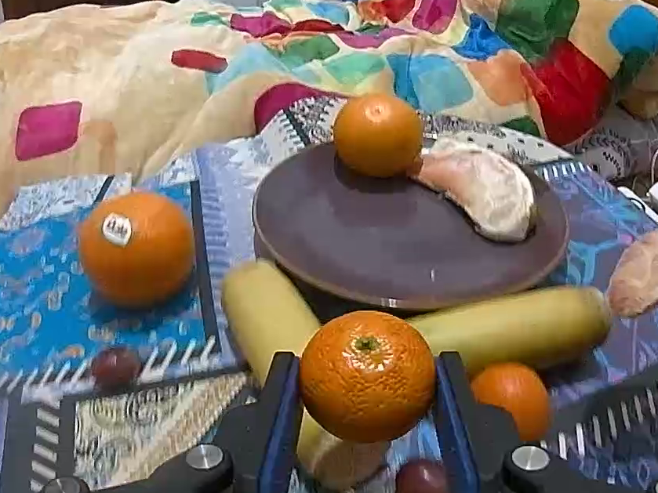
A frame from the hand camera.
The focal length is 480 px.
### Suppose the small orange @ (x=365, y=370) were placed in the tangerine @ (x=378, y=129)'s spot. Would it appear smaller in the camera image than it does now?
yes

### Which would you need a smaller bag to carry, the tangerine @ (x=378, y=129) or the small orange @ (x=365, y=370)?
the small orange

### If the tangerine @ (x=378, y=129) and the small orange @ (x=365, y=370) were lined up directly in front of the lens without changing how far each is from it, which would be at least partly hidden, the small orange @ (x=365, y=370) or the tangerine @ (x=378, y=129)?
the tangerine

